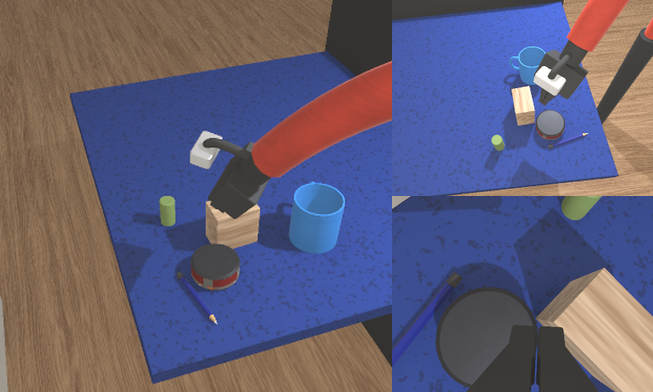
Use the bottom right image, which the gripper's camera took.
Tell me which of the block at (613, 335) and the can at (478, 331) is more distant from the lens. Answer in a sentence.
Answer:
It would be the can.
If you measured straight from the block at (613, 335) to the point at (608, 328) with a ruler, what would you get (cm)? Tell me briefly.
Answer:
0.6 centimetres
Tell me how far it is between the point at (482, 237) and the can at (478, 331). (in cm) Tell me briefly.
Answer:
9.7 centimetres or so.
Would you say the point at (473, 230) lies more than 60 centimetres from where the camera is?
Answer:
nope
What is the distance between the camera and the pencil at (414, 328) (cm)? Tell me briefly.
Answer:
Around 22.4 centimetres.
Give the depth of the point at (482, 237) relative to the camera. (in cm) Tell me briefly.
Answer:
About 24.4 centimetres.
